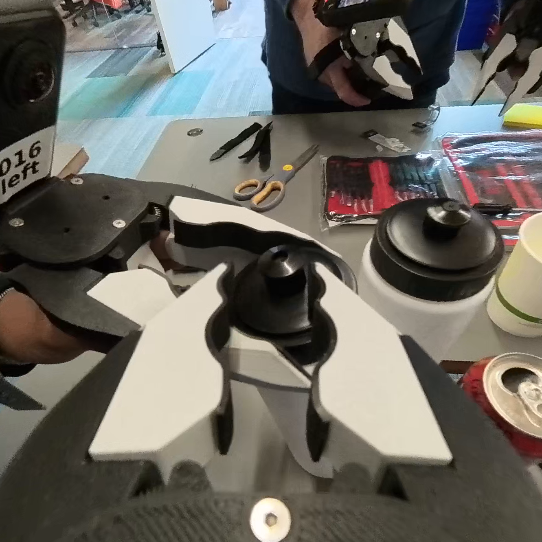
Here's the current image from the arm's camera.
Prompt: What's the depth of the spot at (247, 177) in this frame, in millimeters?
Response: 599 millimeters.

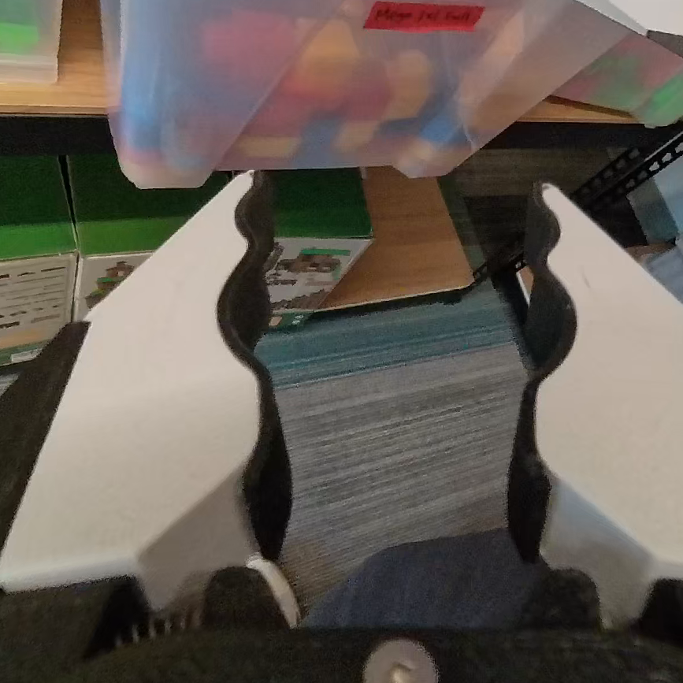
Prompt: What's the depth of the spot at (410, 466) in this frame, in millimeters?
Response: 1302 millimeters.

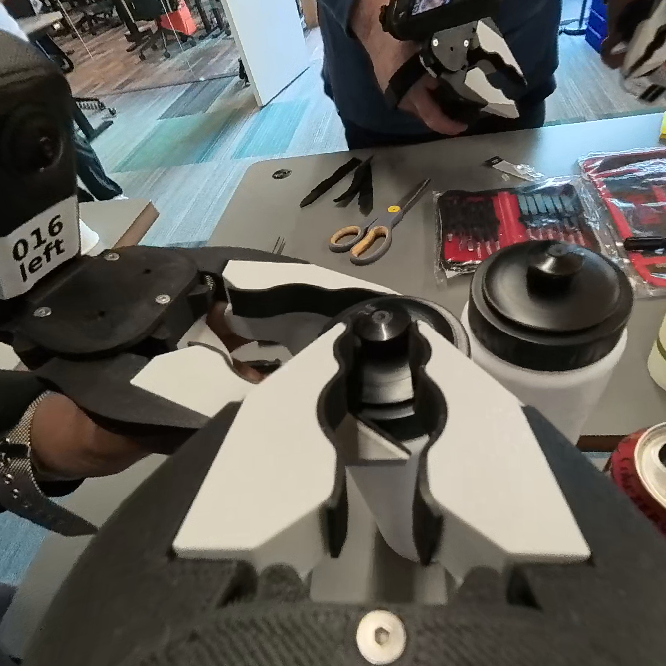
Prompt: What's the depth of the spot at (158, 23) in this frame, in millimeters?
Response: 5084 millimeters.

